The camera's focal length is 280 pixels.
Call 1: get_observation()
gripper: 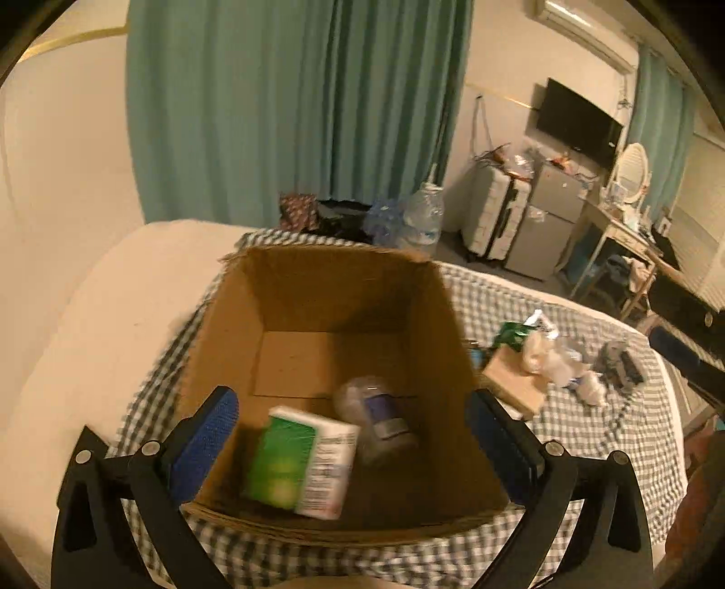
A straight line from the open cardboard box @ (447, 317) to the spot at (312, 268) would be 6.4in long.
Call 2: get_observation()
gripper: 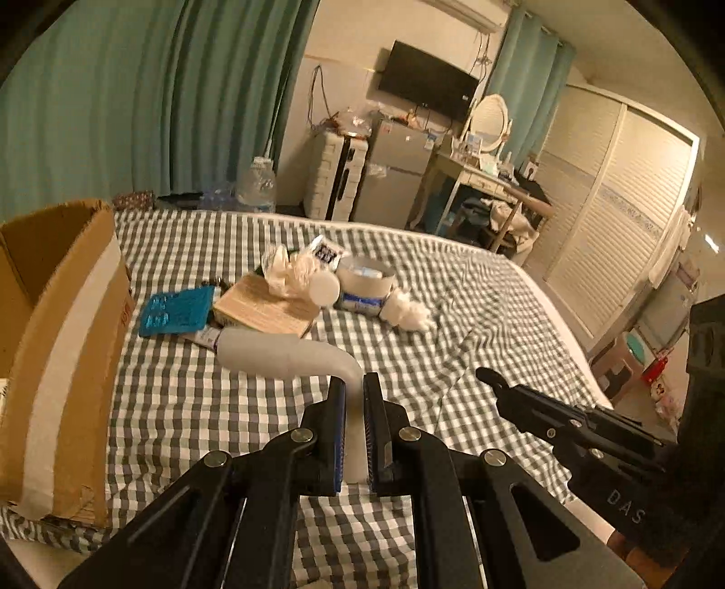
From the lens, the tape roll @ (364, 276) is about 14.4in away.
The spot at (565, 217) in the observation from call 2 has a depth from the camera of 66.1in.
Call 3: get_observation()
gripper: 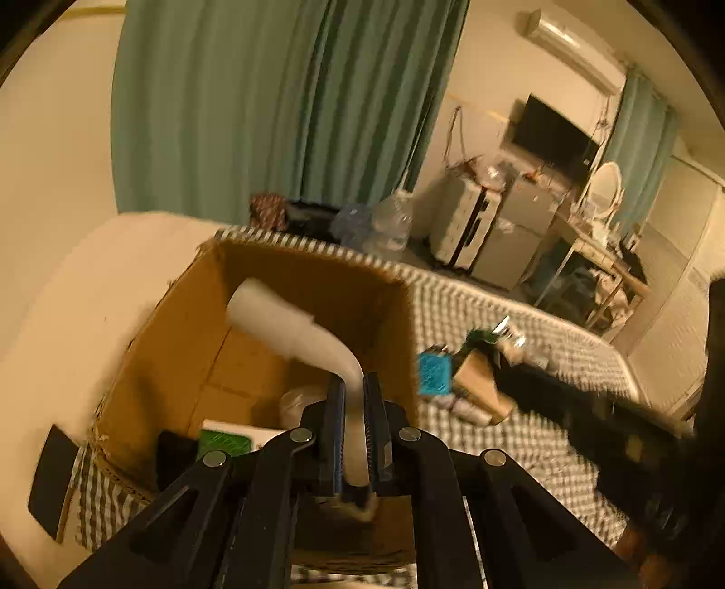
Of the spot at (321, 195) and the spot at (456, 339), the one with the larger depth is the spot at (321, 195).
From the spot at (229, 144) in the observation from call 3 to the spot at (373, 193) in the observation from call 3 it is 48.3in.
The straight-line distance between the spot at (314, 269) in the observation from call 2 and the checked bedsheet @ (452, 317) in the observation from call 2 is 9.1in.
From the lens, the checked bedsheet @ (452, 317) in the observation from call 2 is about 16.3in away.
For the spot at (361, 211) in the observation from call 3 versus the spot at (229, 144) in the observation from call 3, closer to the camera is the spot at (229, 144) in the observation from call 3.
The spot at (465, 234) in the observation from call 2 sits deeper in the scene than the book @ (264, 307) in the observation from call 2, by 54.3in.
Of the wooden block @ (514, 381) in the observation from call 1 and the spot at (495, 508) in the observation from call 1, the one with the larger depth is the wooden block @ (514, 381) in the observation from call 1.
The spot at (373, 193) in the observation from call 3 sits 76.3in from the camera.
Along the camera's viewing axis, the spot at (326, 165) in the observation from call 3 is 72.9in out.
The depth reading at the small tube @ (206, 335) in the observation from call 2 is 11.1in.
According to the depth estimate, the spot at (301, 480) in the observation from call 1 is 7.8in from the camera.
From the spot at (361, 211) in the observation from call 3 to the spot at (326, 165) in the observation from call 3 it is 20.9in.
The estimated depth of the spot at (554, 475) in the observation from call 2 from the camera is 9.3in.
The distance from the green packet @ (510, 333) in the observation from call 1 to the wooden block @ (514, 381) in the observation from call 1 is 3.2in.
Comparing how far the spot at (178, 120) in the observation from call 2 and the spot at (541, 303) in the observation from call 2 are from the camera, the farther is the spot at (178, 120) in the observation from call 2.
